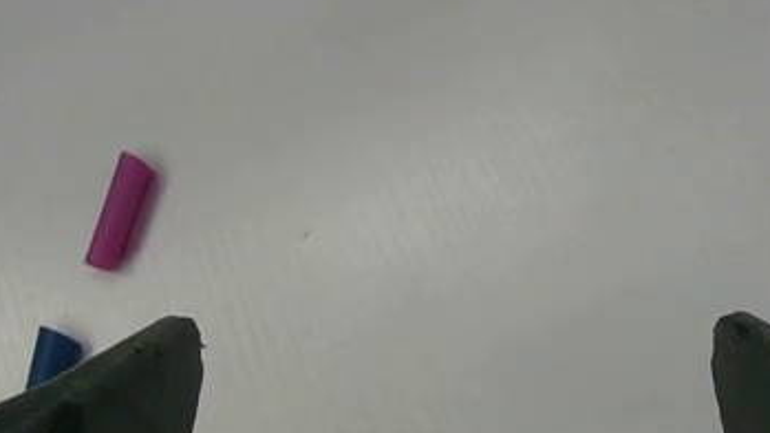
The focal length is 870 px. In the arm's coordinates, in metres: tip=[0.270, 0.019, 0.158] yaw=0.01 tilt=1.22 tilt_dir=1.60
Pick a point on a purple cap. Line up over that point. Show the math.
Purple cap: pixel (133, 180)
Spot straight below the gripper: (477, 431)
Gap right in the picture ≈ -0.120 m
Gap up in the picture ≈ 0.085 m
Picture right, in the arm's axes = (cos(yaw), sin(yaw)) = (cos(0.01), sin(0.01)) = (1.000, 0.010)
Picture up, in the arm's axes = (-sin(yaw), cos(yaw)) = (-0.010, 1.000)
Move = gap right · picture right + gap up · picture up = -0.120 · (1.000, 0.010) + 0.085 · (-0.010, 1.000) = (-0.121, 0.084) m
Goal = tip + move = (0.270, 0.019) + (-0.121, 0.084) = (0.149, 0.103) m
Distance to move = √((-0.121)² + 0.084²) = 0.147 m
Lined up before the move (within 0.02 m)? 0.147 ≥ 0.02, so no
